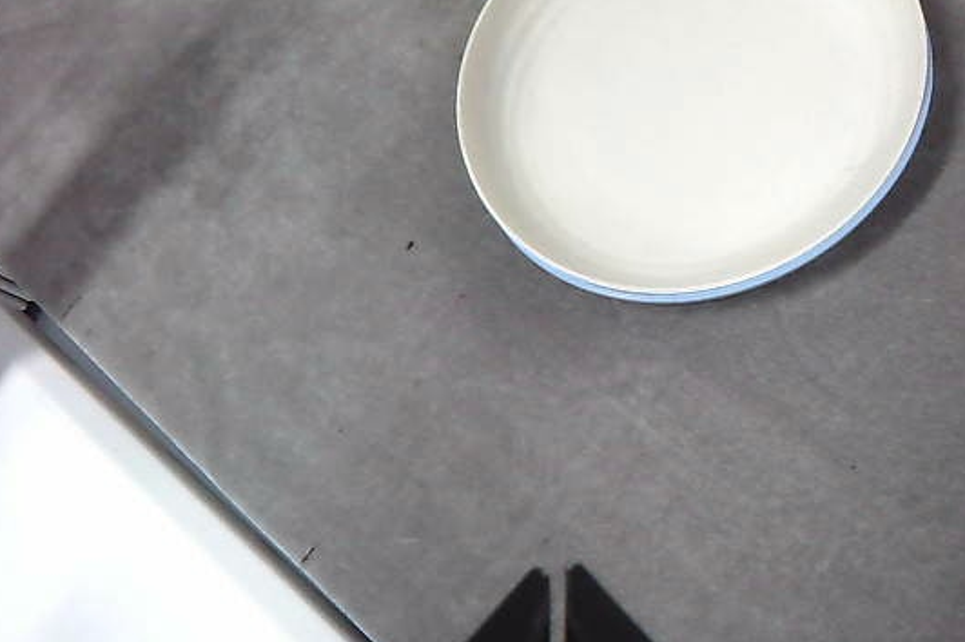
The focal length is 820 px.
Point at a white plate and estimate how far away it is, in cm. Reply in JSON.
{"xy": [677, 129], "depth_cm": 37.8}
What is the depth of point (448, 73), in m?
0.44
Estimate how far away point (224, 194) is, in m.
0.46
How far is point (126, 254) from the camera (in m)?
0.46
